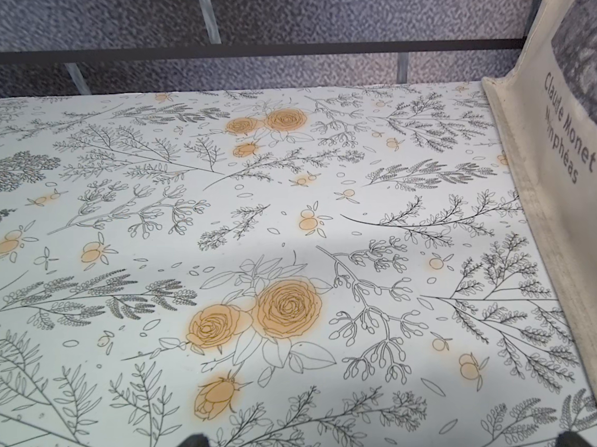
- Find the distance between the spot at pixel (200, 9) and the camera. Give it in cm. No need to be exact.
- It's 41cm away.
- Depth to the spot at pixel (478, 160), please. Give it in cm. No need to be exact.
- Looks like 28cm.
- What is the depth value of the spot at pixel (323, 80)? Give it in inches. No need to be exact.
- Estimated at 17in.
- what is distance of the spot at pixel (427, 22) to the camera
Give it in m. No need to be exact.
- Maybe 0.40m.
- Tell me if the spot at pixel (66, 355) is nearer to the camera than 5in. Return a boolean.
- false
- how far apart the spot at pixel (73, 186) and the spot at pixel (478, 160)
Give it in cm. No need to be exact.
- It's about 32cm.
